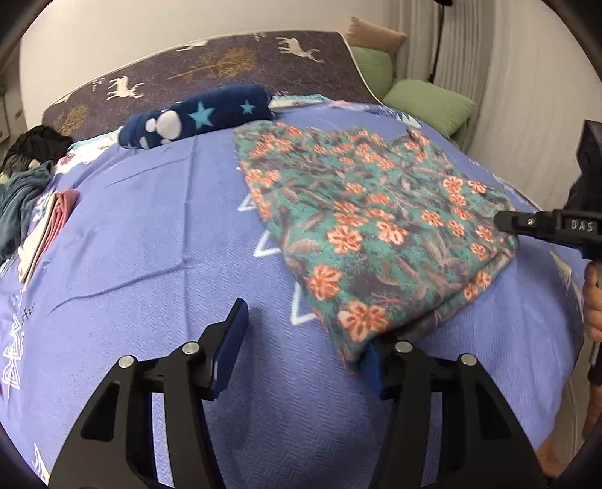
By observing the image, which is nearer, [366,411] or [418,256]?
[366,411]

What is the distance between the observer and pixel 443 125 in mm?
838

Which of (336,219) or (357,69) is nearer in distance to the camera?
(336,219)

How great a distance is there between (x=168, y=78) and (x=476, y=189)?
4.270 feet

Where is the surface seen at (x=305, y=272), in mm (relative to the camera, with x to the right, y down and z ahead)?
(3, 14, 118)

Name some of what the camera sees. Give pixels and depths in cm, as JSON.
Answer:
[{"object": "flowery cloth", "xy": [369, 233], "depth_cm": 12.9}, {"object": "blue bedspread", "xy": [151, 226], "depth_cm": 18.2}, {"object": "headboard", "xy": [211, 72], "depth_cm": 85.4}, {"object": "starry blue roll", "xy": [203, 115], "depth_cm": 37.6}]

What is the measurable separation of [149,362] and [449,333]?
0.513 ft

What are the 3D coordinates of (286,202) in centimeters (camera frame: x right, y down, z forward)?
(-0.8, -2.9, 15.4)

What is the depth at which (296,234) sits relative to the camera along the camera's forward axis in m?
0.132

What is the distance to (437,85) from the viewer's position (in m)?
0.981

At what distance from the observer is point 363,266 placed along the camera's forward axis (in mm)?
111

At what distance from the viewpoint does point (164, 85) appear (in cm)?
79.9

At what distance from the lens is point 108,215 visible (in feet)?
0.654

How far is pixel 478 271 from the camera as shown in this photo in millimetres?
124

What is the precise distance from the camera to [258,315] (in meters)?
0.126

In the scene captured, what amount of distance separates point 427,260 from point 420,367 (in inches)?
2.81

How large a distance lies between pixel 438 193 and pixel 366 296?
143 millimetres

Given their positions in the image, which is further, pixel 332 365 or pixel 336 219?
pixel 336 219
